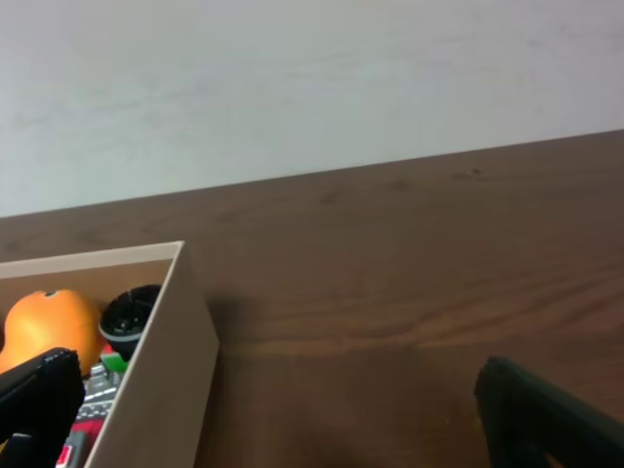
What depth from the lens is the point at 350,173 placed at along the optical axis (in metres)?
0.588

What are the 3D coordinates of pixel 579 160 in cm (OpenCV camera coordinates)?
(31.9, -8.8, 53.3)

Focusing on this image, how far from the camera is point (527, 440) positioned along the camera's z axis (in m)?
0.084

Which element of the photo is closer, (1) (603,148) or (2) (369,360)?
(2) (369,360)

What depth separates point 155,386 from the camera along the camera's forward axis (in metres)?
0.209

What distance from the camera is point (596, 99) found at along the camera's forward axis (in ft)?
1.890

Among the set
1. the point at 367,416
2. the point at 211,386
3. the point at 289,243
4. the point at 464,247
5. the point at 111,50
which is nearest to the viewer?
the point at 367,416

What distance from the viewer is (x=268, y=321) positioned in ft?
1.162

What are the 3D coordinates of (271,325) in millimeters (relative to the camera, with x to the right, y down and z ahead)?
(-35, 76, 351)

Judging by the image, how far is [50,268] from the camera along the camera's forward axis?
0.289 m

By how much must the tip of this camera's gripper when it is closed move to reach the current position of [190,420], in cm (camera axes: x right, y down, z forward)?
(-6.6, 8.1, 16.0)

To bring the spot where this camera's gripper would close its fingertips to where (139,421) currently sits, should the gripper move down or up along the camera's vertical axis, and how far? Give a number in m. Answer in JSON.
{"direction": "down", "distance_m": 0.053}

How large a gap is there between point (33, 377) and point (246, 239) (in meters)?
0.400

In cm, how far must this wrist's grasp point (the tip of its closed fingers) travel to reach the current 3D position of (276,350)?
23.9

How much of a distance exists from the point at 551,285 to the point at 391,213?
0.582 feet

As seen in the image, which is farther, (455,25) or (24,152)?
(24,152)

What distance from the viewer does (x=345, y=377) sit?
0.297m

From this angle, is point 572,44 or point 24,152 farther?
point 24,152

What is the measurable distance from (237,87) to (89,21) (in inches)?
7.79

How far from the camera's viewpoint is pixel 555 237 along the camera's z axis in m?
0.404

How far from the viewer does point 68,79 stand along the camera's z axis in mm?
529

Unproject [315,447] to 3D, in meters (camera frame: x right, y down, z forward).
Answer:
(0.002, 0.129, 0.255)

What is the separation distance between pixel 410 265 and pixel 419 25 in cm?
31.0

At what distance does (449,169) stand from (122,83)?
1.447 ft

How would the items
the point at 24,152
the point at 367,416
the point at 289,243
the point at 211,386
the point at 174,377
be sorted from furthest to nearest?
the point at 24,152 > the point at 289,243 > the point at 211,386 > the point at 367,416 > the point at 174,377

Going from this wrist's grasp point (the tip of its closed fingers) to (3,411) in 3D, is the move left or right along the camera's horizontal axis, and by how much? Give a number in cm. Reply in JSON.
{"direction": "left", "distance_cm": 4.3}

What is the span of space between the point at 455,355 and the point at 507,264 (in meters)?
0.119
